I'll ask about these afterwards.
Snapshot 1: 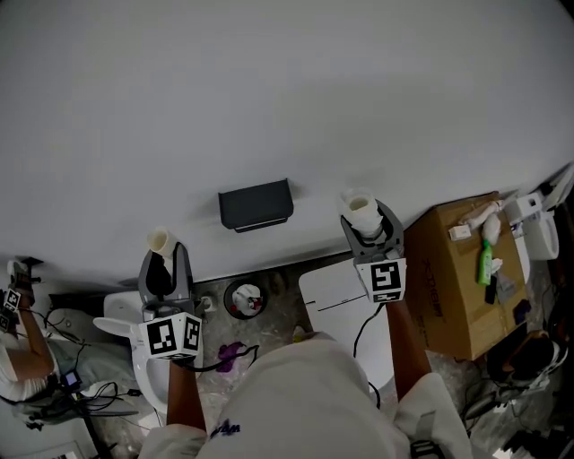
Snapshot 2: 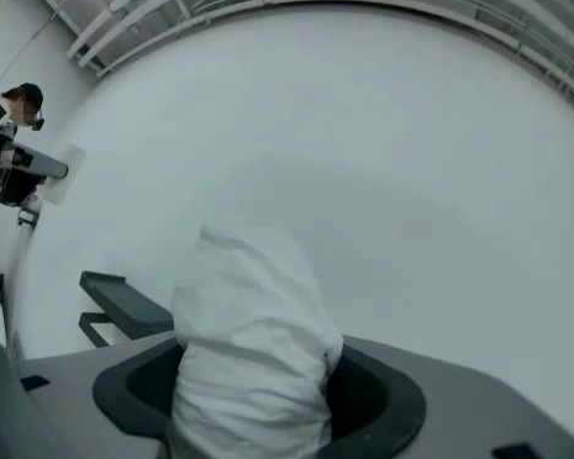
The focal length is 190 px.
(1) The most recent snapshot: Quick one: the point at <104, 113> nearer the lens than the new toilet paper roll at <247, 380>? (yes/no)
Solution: no
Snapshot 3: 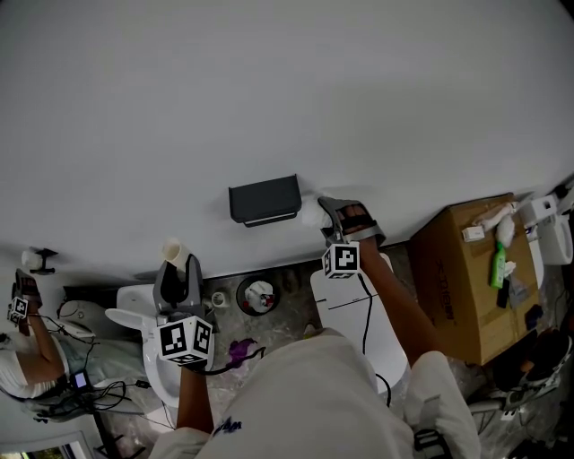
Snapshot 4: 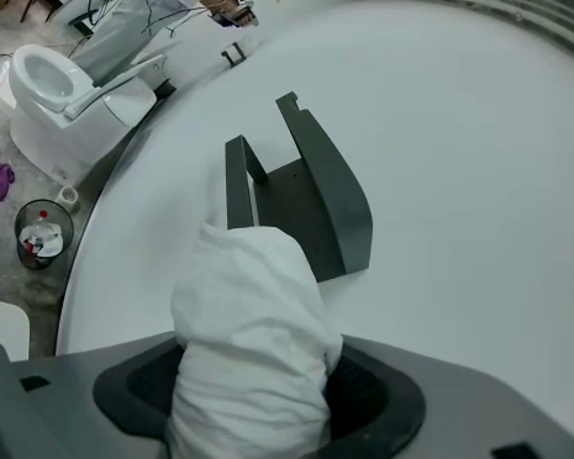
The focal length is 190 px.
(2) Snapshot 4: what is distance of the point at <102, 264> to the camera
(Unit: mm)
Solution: Looks like 335 millimetres.
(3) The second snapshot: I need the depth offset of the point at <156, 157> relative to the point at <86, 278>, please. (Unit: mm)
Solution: It's 180 millimetres deeper.
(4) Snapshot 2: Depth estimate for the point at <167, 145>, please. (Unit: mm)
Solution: Estimated at 366 millimetres.
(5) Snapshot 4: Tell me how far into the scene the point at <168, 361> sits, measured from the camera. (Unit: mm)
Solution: Roughly 62 millimetres.
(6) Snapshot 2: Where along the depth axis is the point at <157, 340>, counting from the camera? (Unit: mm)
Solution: Depth: 71 millimetres.
